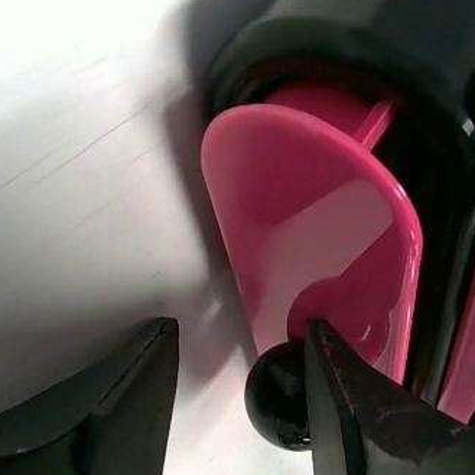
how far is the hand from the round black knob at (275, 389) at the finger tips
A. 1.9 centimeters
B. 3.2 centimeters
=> A. 1.9 centimeters
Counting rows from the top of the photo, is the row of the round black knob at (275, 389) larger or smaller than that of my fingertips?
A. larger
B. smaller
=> A. larger
